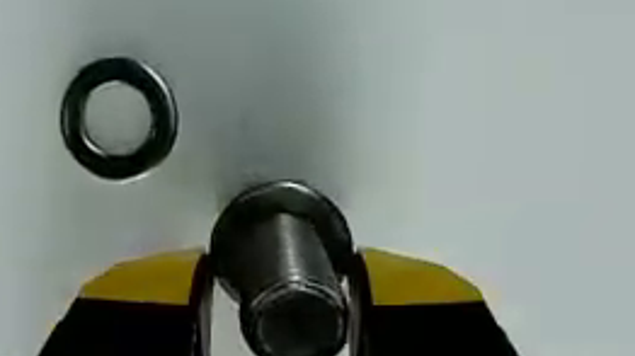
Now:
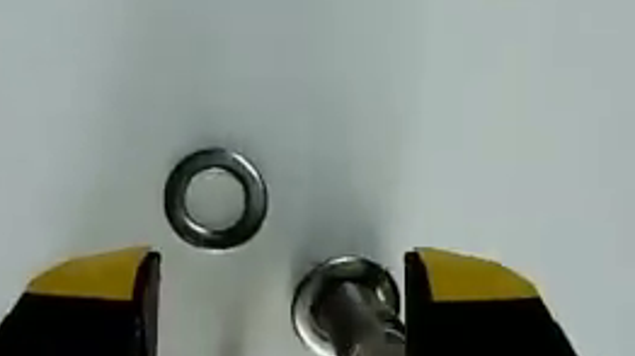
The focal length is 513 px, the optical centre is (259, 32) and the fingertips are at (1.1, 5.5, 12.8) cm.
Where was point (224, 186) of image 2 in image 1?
[126, 100]
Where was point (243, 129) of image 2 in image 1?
[146, 31]
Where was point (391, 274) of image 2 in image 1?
[338, 208]
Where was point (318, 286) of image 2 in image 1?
[246, 220]
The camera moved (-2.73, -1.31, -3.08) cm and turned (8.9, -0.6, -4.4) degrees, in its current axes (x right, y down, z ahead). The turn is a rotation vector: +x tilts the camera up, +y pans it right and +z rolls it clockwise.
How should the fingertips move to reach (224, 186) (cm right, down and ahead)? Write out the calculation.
Same point in image 1: (126, 100)
Lens distortion: small
Without the rotation = (126, 100) rotated by (-8.9, 0.6, 4.4) degrees = (119, 172)
Disparity in x = 119 − 224 = -105 px
Pixels from centre = 119 − 259 = -140 px
Depth = (focal length × move right − pixels from centre × move ahead) / disparity = (513 × (-2.73) − (-140) × (-3.08)) / (-105) = (-1400.49 − 431.2) / (-105) = -1831.69 / (-105) = 17.4 cm
Right of the camera ≈ -1.2 cm
Down from the camera ≈ 5.4 cm
Offset = (right, down, depth) − fingertips = (-1.2, 5.4, 17.4) − (1.1, 5.5, 12.8) = (-2.3, -0.1, 4.6) cm
Would the fingertips close on that exact spot? no
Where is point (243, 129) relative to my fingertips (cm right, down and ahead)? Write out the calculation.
Same point in image 1: (146, 31)
Lens distortion: small
Without the rotation = (146, 31) rotated by (-8.9, 0.6, 4.4) degrees = (148, 103)
Disparity in x = 148 − 243 = -95 px
Pixels from centre = 148 − 259 = -111 px
Depth = (focal length × move right − pixels from centre × move ahead) / disparity = (513 × (-2.73) − (-111) × (-3.08)) / (-95) = (-1400.49 − 341.88) / (-95) = -1742.37 / (-95) = 18.3 cm
Right of the camera = (x − centre x) × depth / focal length = (243 − 259) × 18.3 / 513 = -0.6 cm
Down from the camera = (y − centre y) × depth / focal length = (129 − 32) × 18.3 / 513 = 3.5 cm
Offset = (right, down, depth) − fingertips = (-0.6, 3.5, 18.3) − (1.1, 5.5, 12.8) = (-1.7, -2.0, 5.5) cm
Would the fingertips close on that exact spot? no
